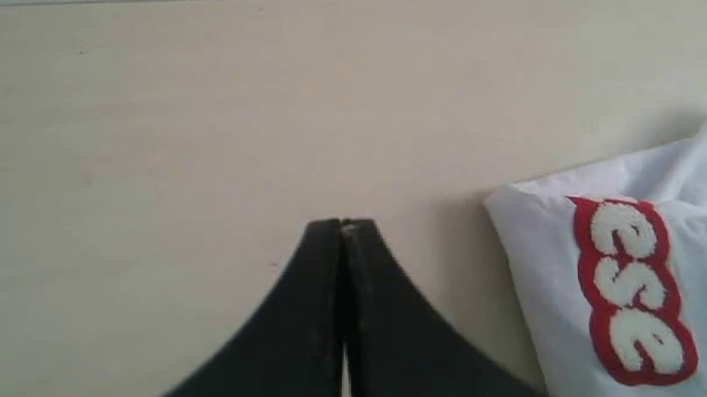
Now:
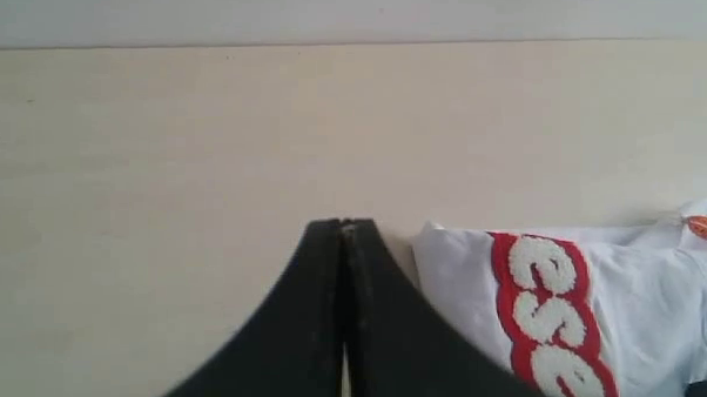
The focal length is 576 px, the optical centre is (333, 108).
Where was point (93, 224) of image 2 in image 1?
[144, 168]
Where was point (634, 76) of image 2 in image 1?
[672, 19]
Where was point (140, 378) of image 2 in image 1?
[191, 303]
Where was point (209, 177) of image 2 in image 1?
[247, 125]
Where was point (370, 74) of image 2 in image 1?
[401, 22]
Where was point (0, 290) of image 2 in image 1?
[66, 226]
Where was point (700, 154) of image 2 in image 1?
out of view
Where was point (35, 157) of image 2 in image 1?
[89, 107]
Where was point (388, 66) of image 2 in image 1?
[418, 13]
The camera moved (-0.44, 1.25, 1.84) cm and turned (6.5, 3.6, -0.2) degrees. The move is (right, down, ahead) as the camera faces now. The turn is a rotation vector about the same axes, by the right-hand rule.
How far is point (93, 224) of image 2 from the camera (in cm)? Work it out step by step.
In image 1: (144, 168)
Lens distortion: small
Without the rotation = (144, 168) rotated by (-6.5, -3.6, 0.2) degrees = (99, 237)
Parallax in y = 237 - 224 = 13 px
Pixels from centre = 237 - 108 = 129 px
Depth = (focal length * move down - pixels from centre * move ahead) / parallax = (576 * 1.25 - 129 * 1.84) / 13 = (720 - 237.36) / 13 = 482.64 / 13 = 37.1 cm
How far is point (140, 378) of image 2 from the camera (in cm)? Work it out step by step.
In image 1: (191, 303)
Lens distortion: small
Without the rotation = (191, 303) rotated by (-6.5, -3.6, 0.2) degrees = (143, 383)
Parallax in y = 383 - 378 = 5 px, too small to triangulate
Depth by eye: about 33.8 cm
